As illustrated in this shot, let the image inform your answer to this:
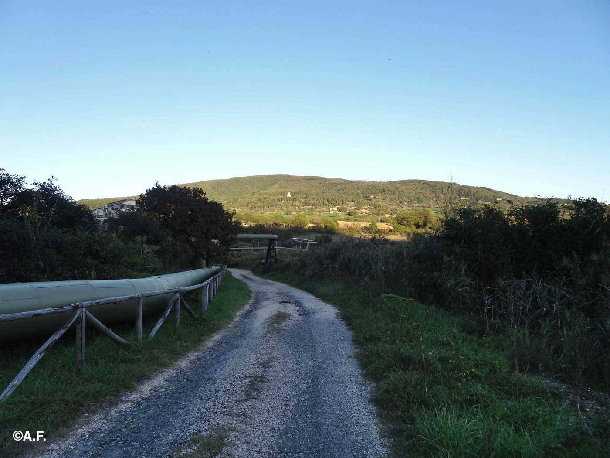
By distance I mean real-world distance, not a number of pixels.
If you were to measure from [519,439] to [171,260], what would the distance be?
52.7ft

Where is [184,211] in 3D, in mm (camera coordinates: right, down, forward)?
(-6556, -957, 20000)

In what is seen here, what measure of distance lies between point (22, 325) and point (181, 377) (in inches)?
88.5

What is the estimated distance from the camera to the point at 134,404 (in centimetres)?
461

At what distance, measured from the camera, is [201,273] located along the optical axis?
15227 millimetres

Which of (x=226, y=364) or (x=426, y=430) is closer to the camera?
(x=426, y=430)

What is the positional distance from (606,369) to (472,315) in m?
3.13

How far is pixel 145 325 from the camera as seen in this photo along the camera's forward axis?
8.11m

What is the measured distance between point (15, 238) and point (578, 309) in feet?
35.6

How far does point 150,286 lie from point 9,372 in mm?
3228

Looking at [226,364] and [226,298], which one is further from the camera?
[226,298]

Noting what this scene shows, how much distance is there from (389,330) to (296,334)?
2.20 metres

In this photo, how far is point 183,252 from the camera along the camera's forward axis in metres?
19.1

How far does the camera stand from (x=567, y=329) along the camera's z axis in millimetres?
6199

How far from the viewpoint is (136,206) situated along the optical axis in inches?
800

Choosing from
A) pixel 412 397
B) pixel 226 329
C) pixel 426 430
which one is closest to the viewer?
pixel 426 430

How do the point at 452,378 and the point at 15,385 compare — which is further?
the point at 452,378

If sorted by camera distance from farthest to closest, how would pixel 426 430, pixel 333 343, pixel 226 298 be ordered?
pixel 226 298 → pixel 333 343 → pixel 426 430

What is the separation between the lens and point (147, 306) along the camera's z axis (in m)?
7.71

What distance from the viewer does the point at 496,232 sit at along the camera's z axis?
29.9 ft

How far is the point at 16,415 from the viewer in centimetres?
386

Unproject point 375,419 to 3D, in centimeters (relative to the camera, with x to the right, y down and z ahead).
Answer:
(84, 226, 438)

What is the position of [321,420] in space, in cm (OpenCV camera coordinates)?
(19, 224, 432)
